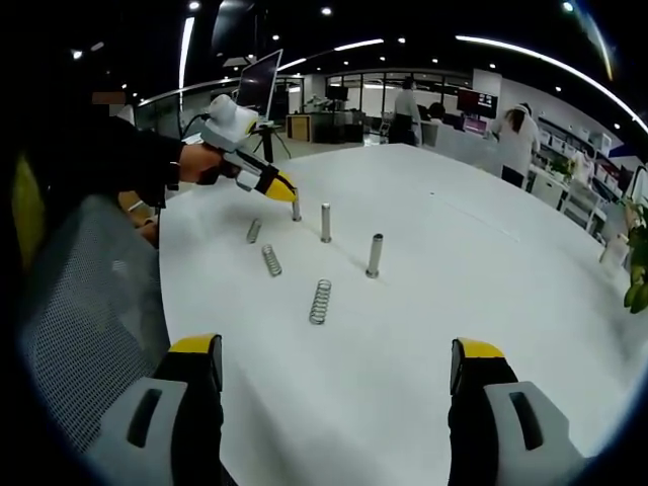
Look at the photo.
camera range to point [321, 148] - 405.9 cm.
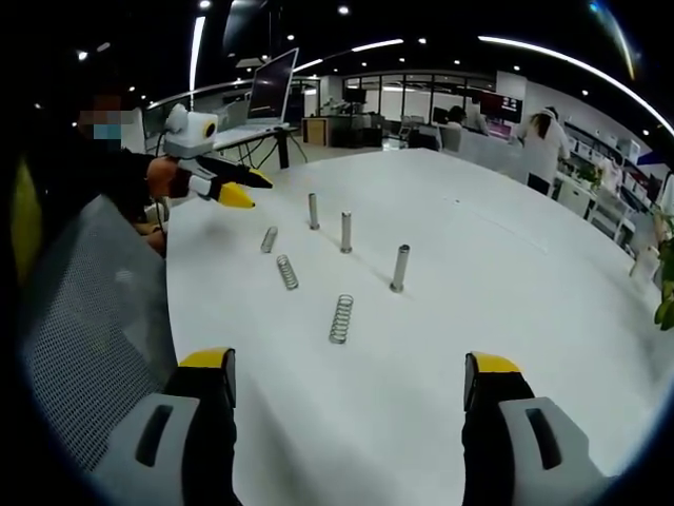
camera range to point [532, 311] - 21.2 cm.
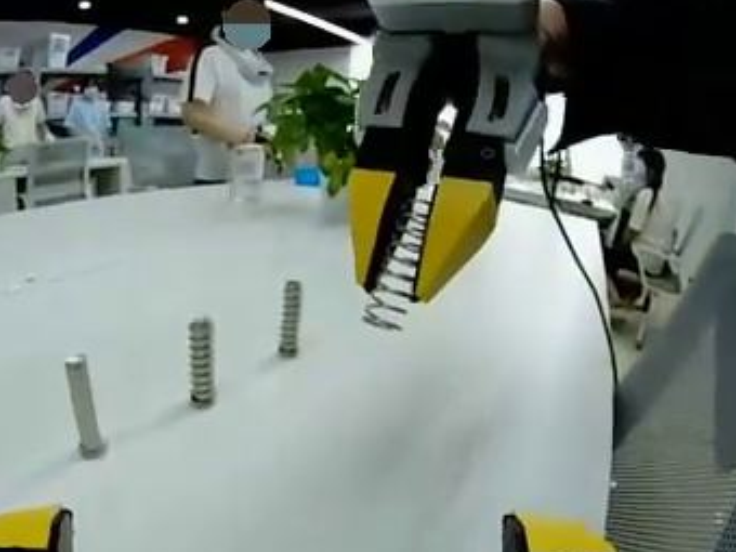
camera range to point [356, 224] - 17.8 cm.
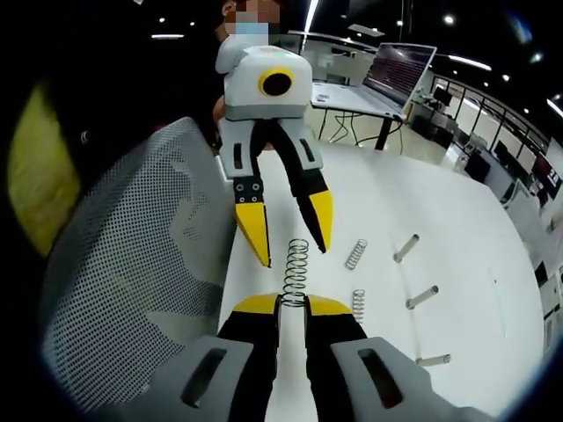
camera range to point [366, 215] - 32.0 cm.
